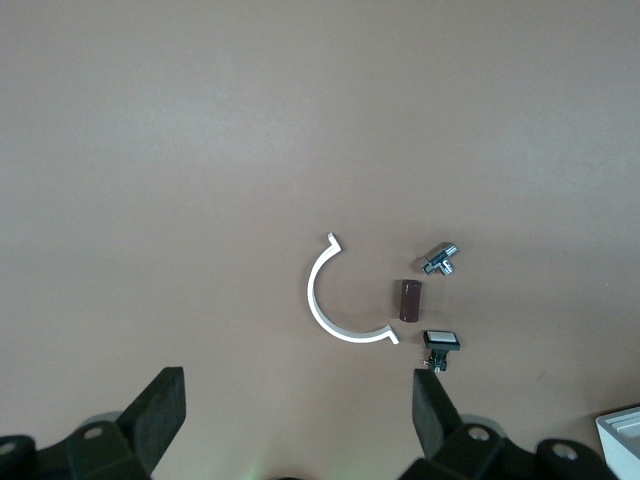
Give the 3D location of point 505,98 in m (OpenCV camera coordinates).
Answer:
(0.263, -0.210, 0.554)

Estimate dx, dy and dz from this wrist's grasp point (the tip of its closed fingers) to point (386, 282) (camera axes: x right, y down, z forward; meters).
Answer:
(0.110, -0.002, 0.445)

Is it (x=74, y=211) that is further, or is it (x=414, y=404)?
(x=74, y=211)

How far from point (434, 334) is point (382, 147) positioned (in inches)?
11.80

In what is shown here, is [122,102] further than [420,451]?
No

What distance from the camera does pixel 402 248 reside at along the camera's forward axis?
1.966 ft

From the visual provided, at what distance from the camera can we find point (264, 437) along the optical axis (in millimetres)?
668

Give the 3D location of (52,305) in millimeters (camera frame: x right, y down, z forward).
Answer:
(-454, 103, 644)

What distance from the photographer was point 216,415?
0.665 meters

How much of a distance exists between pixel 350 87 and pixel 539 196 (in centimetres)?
32.4

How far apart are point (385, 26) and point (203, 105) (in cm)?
28.7

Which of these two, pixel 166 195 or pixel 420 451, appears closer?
pixel 166 195

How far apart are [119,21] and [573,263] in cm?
77.0

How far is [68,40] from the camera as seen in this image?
0.570 m

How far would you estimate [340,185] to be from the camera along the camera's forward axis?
1.927 feet

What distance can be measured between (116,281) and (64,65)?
1.107 ft

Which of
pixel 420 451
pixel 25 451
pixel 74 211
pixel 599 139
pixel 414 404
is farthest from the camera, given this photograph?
pixel 420 451

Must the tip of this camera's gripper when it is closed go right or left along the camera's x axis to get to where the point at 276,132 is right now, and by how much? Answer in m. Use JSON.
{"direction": "left", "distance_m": 0.059}

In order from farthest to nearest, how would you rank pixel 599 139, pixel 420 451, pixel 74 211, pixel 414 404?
1. pixel 420 451
2. pixel 74 211
3. pixel 599 139
4. pixel 414 404

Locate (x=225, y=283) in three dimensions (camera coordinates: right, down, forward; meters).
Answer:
(-0.157, 0.063, 0.623)

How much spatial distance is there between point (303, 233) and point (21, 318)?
50.3 cm

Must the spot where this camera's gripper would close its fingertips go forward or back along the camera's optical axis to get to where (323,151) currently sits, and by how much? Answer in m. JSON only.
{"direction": "forward", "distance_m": 0.416}

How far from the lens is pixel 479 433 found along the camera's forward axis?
0.345 ft

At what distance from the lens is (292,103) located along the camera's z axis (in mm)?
570

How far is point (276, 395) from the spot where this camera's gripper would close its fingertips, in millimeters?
530

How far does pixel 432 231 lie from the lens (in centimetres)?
59.2

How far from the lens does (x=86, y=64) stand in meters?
0.574
